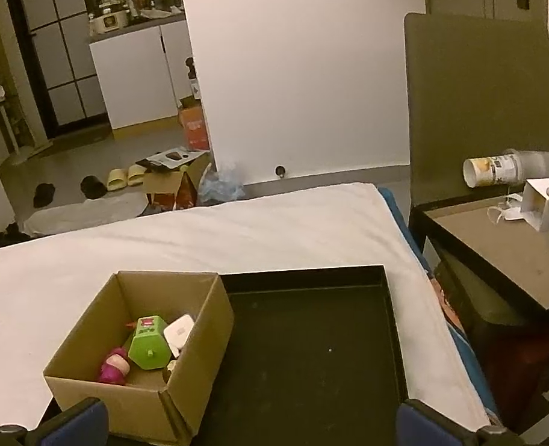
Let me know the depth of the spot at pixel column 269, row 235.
72.6 cm

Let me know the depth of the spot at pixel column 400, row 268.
59.6 cm

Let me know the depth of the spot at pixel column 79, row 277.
70.6 cm

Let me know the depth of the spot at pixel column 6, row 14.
248.1 cm

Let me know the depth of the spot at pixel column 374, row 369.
46.4 cm

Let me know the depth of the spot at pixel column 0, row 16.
248.1 cm

